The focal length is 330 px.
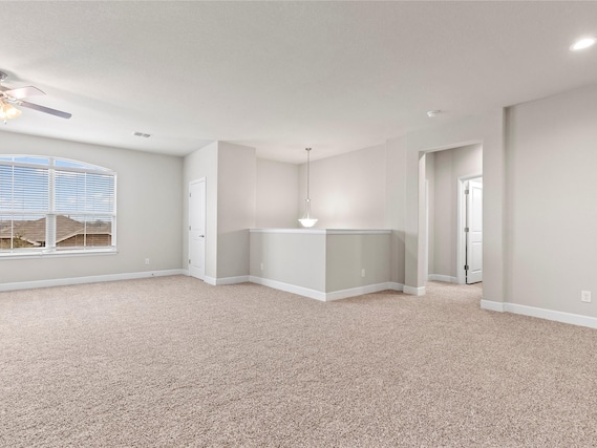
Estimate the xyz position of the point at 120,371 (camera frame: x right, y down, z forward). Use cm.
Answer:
(-131, 109, 242)

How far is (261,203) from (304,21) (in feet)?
16.7

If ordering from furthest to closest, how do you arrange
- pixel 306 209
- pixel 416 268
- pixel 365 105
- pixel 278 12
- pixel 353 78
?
pixel 306 209, pixel 416 268, pixel 365 105, pixel 353 78, pixel 278 12

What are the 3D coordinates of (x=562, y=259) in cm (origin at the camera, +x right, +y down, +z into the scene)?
(296, 40, 378)

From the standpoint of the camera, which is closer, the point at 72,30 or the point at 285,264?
the point at 72,30

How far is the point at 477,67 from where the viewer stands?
10.3ft

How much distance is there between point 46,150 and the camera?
223 inches

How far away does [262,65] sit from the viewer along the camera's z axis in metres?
3.09

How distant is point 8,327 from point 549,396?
15.7 ft

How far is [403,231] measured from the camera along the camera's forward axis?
548 cm

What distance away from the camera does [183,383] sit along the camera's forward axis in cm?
225

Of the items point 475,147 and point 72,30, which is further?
point 475,147

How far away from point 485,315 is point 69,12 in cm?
494

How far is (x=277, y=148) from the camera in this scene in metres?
6.45

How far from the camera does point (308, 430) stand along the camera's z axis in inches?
69.0

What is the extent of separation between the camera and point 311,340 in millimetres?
3136

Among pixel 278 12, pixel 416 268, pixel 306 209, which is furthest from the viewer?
pixel 306 209

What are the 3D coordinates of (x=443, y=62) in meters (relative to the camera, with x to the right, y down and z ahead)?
(1.31, -1.47, 3.05)

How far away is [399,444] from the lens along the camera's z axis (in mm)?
1657

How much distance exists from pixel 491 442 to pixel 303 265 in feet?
11.9

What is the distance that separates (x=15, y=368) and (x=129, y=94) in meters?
2.87

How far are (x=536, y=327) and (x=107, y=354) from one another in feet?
13.7

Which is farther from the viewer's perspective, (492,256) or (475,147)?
(475,147)
